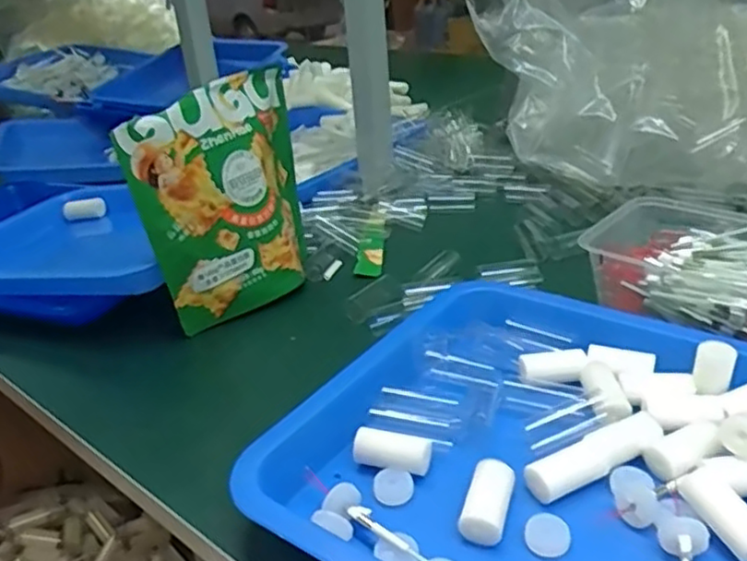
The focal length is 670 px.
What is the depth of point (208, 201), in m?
0.509
